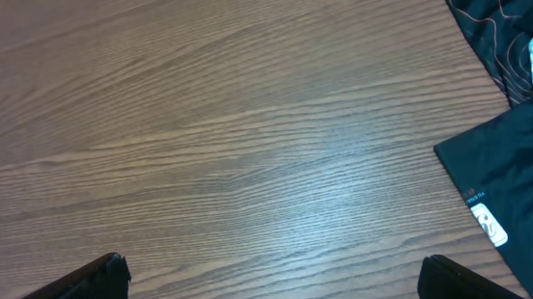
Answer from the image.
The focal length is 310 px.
* **the white label at [498, 235] distance from fingertips:** 0.262 metres
